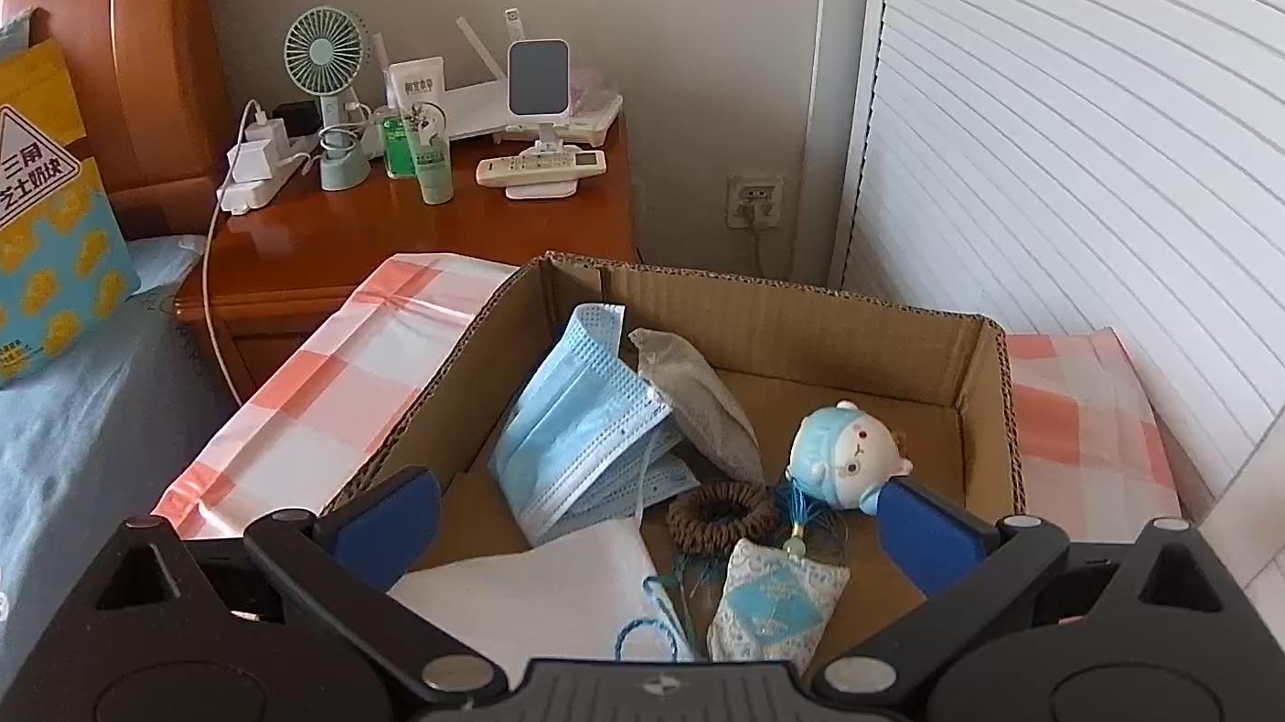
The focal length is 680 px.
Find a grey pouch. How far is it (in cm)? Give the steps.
Position in the image: (699, 410)
Edges: (644, 328), (761, 485)
Apparent size = √((761 − 644)² + (485 − 328)²) = 196 px
Physical size ≈ 9.2 cm
Depth = focal length × physical size / apparent size = 680 × 9.2 / 196 = 31.9 cm
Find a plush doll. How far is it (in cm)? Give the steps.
Position in the image: (850, 447)
Edges: (811, 499), (878, 420)
Apparent size = √((878 − 811)² + (499 − 420)²) = 104 px
Physical size ≈ 4.5 cm
Depth = focal length × physical size / apparent size = 680 × 4.5 / 104 = 29.4 cm
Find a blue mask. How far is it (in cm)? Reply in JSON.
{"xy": [584, 433], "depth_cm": 28.8}
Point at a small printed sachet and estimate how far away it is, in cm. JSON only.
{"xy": [776, 607], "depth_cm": 23.7}
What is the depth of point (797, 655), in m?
0.223
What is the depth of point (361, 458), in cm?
34.9
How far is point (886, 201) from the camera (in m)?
0.847
